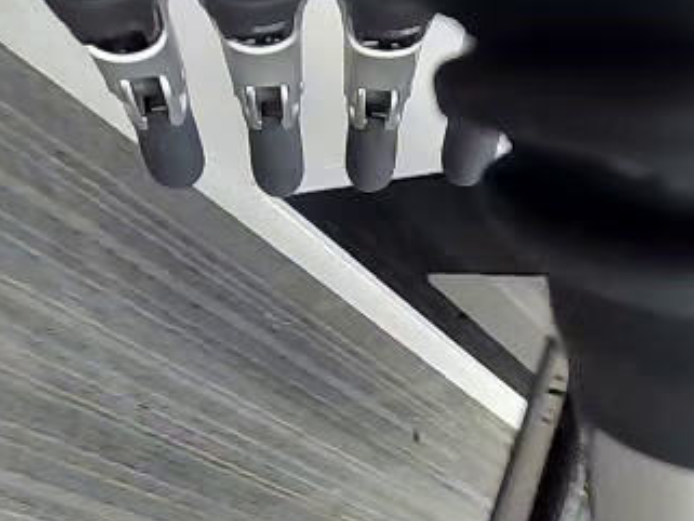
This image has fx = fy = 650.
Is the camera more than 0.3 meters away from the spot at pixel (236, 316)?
Yes.

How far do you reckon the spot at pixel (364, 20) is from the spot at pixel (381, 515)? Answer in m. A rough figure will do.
0.85 meters.

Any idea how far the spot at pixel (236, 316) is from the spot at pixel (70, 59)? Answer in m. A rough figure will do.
0.31 meters.

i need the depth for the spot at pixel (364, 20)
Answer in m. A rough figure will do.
0.13 meters.

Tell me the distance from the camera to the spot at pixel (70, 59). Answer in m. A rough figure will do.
0.61 meters.

